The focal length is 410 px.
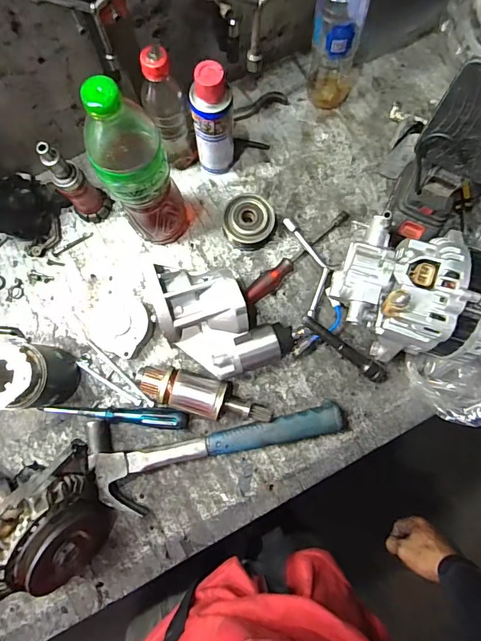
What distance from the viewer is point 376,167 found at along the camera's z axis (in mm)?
623

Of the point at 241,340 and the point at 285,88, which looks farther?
the point at 285,88

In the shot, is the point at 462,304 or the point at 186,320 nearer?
the point at 462,304

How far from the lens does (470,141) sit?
18.00 inches

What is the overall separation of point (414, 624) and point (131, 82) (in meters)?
1.635

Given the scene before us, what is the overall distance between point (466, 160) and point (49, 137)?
0.533m

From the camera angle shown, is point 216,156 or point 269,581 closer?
point 269,581

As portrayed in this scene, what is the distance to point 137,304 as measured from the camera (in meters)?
0.547

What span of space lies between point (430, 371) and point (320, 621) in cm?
32.3

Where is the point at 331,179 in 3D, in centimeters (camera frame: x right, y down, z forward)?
(13.8, -21.4, 62.1)

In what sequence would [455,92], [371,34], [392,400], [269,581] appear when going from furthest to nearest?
[371,34], [392,400], [269,581], [455,92]

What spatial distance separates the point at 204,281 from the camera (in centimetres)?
51.0

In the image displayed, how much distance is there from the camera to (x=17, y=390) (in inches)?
18.12

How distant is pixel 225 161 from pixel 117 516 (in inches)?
20.10

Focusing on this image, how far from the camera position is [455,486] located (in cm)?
133.4

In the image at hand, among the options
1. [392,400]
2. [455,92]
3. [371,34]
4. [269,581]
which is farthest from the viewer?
[371,34]

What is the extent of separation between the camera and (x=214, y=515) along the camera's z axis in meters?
0.538

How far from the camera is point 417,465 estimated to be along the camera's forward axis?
138.2 centimetres

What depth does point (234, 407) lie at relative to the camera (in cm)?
52.6

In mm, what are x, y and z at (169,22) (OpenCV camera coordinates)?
(-86, -361, 496)

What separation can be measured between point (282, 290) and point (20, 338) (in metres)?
0.346

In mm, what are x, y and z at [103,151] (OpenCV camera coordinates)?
(-129, -160, 386)

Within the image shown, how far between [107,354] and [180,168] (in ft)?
0.967
